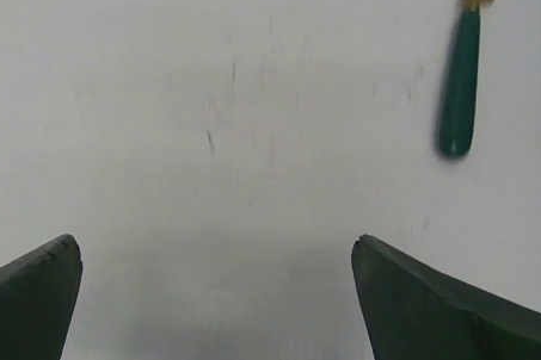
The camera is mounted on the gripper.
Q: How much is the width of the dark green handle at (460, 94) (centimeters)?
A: 1.3
